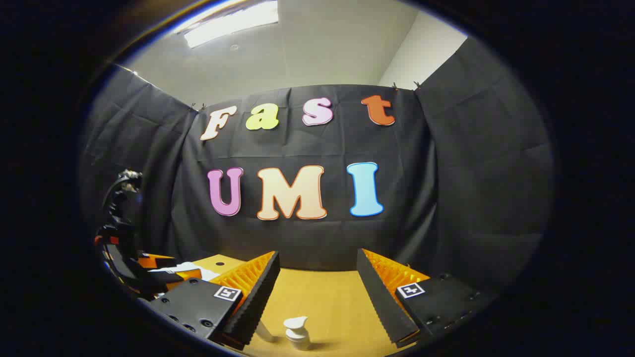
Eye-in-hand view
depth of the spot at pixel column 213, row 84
around 180.0 cm
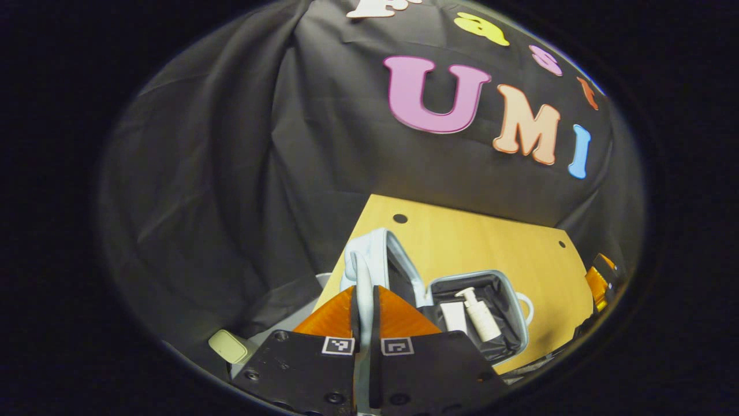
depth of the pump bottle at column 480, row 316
around 28.6 cm
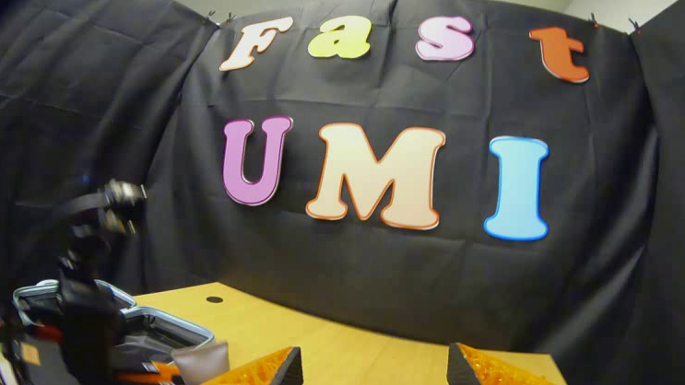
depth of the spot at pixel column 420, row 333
around 70.5 cm
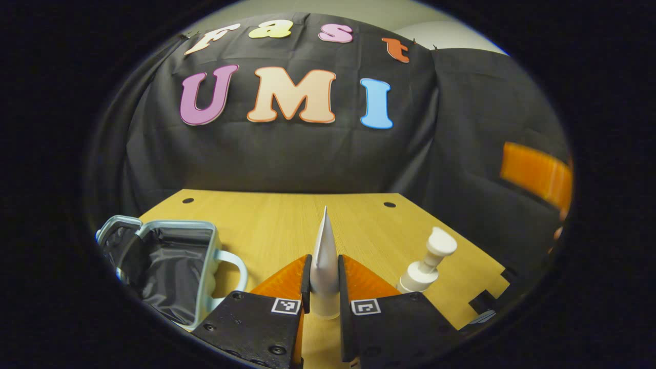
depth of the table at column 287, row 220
around 46.4 cm
